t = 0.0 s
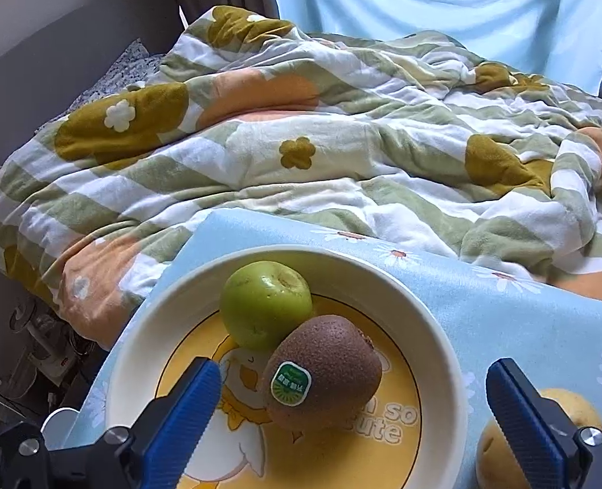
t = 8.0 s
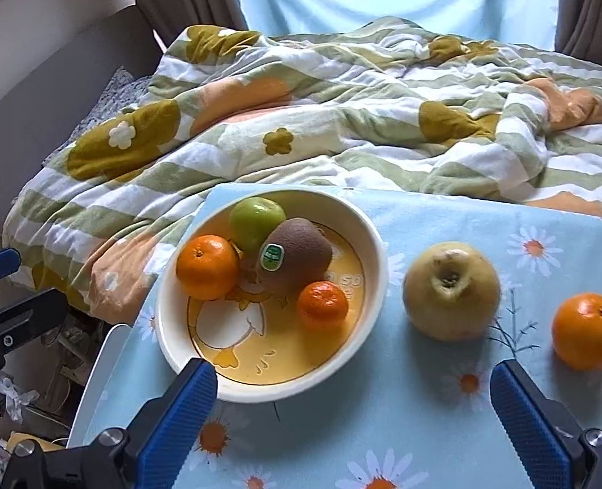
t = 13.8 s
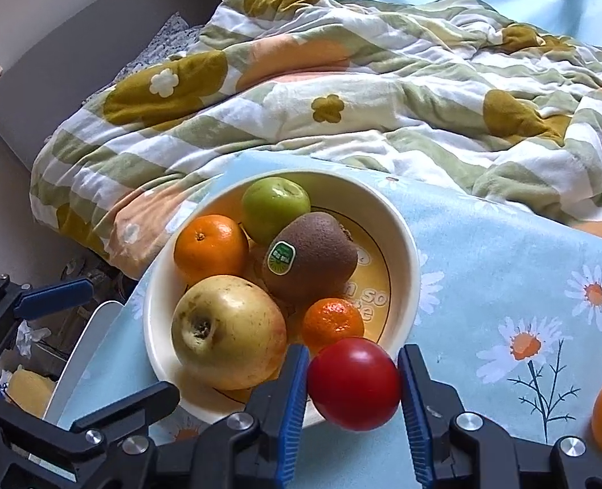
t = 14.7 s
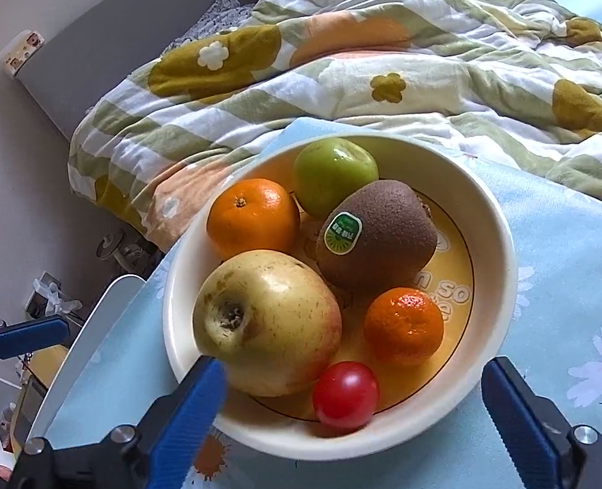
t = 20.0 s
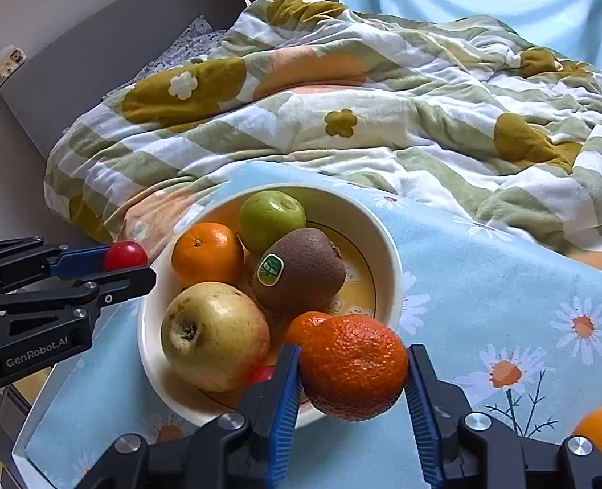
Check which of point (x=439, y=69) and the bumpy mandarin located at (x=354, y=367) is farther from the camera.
point (x=439, y=69)
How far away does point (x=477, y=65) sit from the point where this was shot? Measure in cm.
74.2
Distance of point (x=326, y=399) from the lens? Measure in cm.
10.2
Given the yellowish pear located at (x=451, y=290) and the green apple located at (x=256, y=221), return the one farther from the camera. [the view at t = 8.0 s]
green apple
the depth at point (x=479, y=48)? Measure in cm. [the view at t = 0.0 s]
104.4
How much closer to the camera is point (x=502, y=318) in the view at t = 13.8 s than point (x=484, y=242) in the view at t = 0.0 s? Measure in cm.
19.4
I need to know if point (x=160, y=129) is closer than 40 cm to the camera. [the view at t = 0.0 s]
no
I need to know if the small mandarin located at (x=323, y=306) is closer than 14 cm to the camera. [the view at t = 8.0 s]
no
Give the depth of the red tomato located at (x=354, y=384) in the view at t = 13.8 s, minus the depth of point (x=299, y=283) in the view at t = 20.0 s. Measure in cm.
-12.2
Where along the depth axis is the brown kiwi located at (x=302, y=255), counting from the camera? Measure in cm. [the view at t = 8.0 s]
26.6
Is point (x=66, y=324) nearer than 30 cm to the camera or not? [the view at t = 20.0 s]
yes
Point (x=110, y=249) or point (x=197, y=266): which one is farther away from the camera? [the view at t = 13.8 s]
point (x=110, y=249)
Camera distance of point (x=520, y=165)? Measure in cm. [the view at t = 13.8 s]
41.1
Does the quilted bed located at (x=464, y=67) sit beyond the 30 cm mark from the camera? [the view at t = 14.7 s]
yes
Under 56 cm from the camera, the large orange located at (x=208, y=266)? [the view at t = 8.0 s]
yes
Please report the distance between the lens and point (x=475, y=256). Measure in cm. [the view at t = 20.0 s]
24.8
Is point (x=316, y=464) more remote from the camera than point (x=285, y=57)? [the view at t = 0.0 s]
no
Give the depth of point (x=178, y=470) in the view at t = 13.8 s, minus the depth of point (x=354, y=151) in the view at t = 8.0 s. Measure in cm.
-60.8
